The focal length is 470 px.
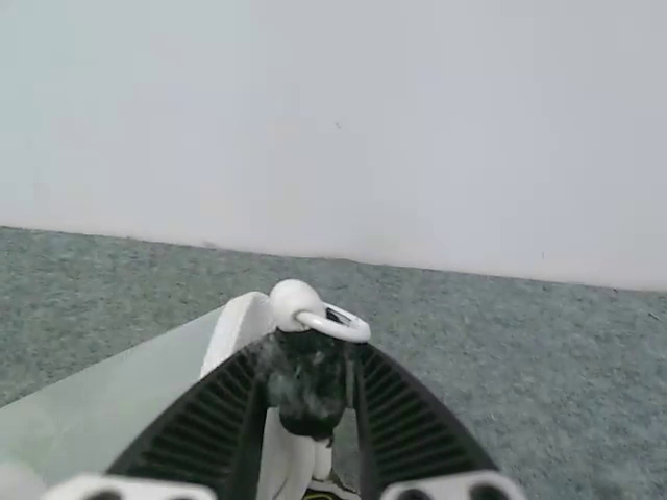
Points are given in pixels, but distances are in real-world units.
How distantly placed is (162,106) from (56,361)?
0.220 meters

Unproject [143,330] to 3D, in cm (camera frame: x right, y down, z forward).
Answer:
(-17.0, 6.9, 40.4)

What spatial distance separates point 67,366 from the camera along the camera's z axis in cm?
36.4

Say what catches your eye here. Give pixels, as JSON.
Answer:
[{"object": "white zipper ring", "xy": [331, 323]}]

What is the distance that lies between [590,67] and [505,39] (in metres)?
0.071

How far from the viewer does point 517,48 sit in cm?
35.7

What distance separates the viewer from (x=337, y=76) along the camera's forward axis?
14.61 inches

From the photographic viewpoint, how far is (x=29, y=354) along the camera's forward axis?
0.367 metres

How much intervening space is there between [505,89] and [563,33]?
5.3cm

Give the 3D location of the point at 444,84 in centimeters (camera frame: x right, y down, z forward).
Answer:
(8.1, -13.2, 37.4)

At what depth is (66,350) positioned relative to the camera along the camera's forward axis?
37.6 cm

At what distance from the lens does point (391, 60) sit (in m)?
0.362

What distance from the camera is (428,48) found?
1.169ft

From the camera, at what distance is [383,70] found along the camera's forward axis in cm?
36.6

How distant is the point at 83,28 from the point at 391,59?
23.8 centimetres
